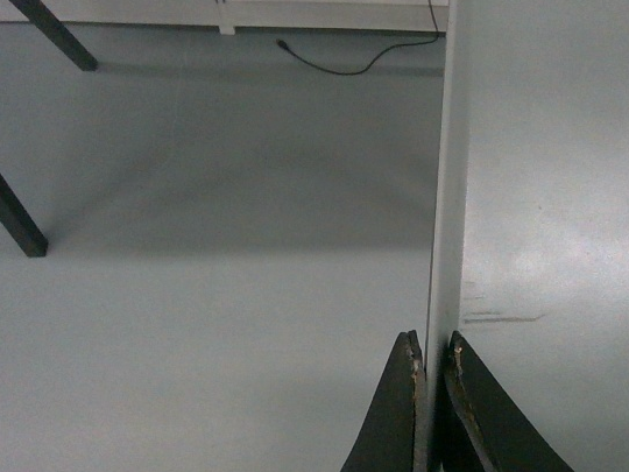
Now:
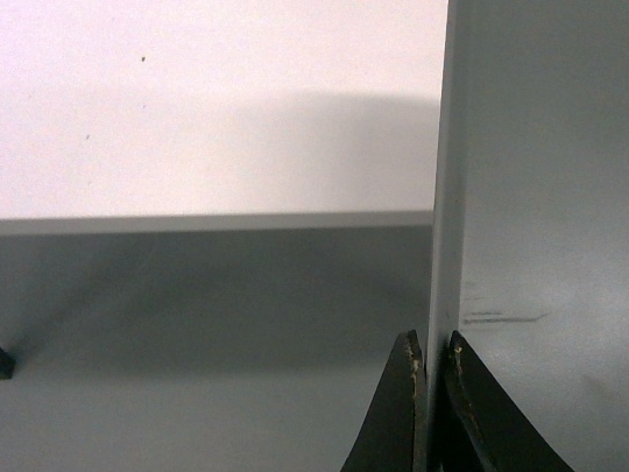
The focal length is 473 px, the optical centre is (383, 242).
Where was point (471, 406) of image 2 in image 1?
on the gripper
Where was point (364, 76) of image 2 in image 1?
out of view
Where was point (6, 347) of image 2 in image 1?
[46, 220]
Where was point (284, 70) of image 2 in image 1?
out of view
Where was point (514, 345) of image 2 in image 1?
moved
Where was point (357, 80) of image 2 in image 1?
out of view
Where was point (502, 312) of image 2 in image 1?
moved
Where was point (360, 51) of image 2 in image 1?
out of view
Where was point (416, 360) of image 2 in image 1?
on the gripper
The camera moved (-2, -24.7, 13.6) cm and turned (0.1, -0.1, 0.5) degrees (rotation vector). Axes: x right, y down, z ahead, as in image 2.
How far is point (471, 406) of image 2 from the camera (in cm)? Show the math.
Same point in image 1: it moves with the camera, so can't triangulate
Depth by eye ≈ 7.6 cm
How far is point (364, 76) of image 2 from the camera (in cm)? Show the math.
Same point in image 1: out of view, so can't triangulate
Depth by eye ≈ 30.4 cm
